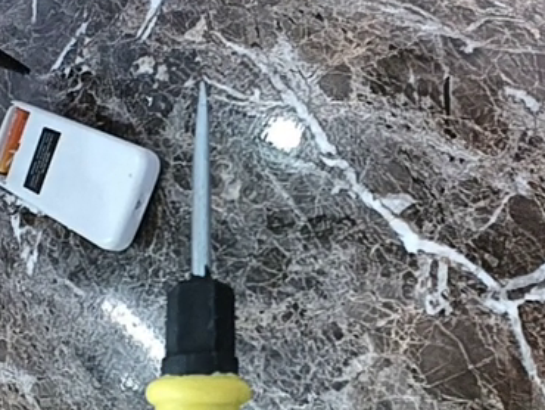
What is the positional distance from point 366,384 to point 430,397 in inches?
1.07

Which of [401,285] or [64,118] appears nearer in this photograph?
[401,285]

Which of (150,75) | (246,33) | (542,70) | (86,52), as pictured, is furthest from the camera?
(86,52)

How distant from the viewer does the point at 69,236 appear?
270 millimetres

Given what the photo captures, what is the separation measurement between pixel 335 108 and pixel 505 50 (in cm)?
7.9

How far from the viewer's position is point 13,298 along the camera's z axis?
0.283m

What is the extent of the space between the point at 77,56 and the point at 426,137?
215mm

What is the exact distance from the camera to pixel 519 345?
17.3cm

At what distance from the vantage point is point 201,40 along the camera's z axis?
0.830 feet

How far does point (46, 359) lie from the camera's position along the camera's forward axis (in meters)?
0.264

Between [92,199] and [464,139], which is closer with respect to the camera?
[464,139]

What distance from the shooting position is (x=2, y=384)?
0.278 m

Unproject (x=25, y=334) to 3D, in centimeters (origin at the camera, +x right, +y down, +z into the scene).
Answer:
(-14.9, 7.8, 27.4)

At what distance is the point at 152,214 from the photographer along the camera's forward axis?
0.248m

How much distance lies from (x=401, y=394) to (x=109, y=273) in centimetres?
15.8

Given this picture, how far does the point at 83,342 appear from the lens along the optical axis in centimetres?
25.5

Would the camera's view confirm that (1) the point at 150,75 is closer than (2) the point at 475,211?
No

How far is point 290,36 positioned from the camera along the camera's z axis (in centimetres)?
23.3

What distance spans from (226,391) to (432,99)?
0.161 meters

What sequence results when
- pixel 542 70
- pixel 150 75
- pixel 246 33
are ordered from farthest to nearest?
pixel 150 75
pixel 246 33
pixel 542 70

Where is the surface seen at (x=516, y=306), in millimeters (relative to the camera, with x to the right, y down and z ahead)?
(94, 36, 176)

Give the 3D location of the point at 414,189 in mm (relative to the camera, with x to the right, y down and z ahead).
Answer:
(58, -7, 200)

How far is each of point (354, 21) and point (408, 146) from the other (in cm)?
6.5
